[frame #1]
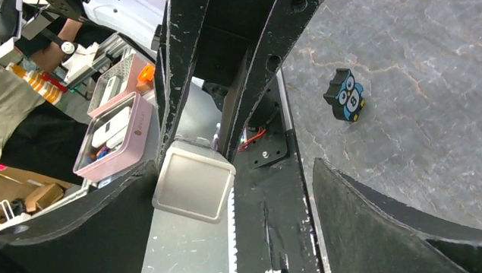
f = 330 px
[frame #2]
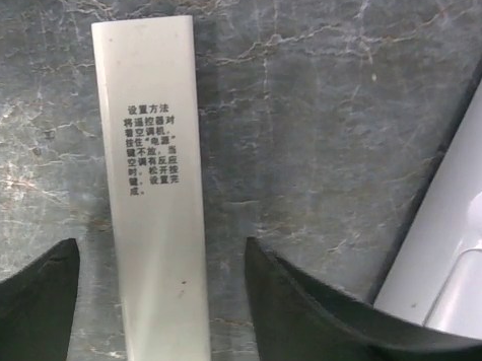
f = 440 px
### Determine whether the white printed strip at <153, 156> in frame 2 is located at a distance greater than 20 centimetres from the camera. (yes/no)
No

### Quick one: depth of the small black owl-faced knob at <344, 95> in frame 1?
42.9 centimetres

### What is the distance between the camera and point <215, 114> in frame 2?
15.5 centimetres

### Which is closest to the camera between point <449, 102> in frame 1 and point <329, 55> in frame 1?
Point <449, 102> in frame 1

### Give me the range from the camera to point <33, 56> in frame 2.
14.1 centimetres

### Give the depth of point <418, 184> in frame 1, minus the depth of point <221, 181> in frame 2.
20.8 centimetres

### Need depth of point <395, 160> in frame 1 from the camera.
39.8 centimetres

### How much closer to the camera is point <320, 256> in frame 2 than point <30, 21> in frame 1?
57.7 centimetres

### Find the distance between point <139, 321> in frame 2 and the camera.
13.9 centimetres

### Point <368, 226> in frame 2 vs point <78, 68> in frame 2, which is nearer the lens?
Point <78, 68> in frame 2

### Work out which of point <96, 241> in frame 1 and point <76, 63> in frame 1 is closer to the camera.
Point <96, 241> in frame 1

